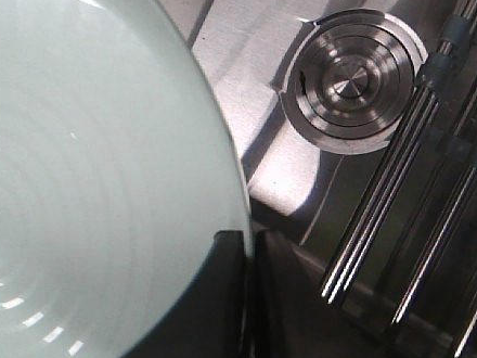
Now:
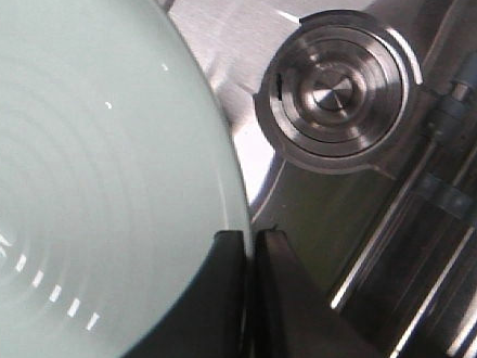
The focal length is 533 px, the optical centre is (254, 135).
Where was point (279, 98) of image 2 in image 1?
[303, 92]
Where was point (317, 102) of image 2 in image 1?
[337, 92]
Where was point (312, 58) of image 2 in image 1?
[331, 54]
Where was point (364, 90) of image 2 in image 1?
[379, 77]
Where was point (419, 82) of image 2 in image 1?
hidden
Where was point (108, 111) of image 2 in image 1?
moved
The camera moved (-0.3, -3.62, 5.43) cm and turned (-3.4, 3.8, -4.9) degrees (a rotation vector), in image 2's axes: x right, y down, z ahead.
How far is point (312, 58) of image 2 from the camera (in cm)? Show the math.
Match in image 1: (331, 54)
Lens distortion: small
With the camera's turn undone = (331, 54) rotated by (3.4, -3.8, 4.9) degrees = (304, 28)
Shift in y = 28 − 58 = -30 px
Pixels from centre = 28 − 135 = -107 px
Depth = (focal length × move down − pixels from centre × move ahead) ÷ shift = (533 × (-3.62) − (-107) × 5.43) ÷ (-30) = (-1929.46 − (-581.01)) ÷ (-30) = -1348.45 ÷ (-30) = 44.9 cm
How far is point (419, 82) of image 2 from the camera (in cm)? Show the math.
Match in image 1: hidden, so can't triangulate
Depth ≈ 43.2 cm
